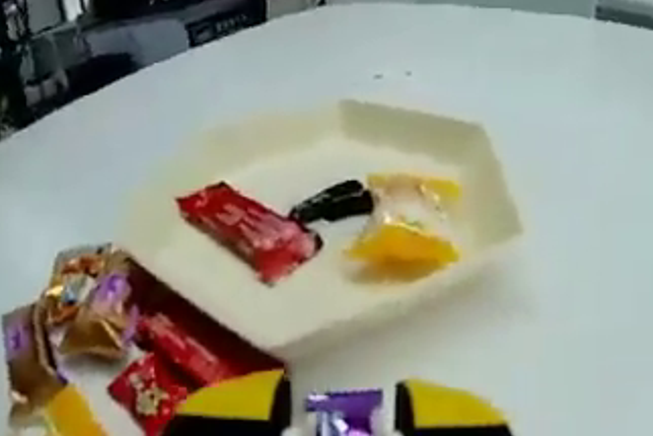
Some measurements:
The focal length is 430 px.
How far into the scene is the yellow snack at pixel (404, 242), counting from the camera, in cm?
Close to 19.3 centimetres.
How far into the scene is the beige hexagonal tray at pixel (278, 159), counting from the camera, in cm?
Close to 30.9 centimetres.
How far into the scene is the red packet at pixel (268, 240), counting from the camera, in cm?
Close to 20.9 centimetres.
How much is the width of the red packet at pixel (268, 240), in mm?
30 millimetres wide.
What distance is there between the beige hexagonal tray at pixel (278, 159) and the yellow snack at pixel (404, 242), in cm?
About 14.5 centimetres apart.
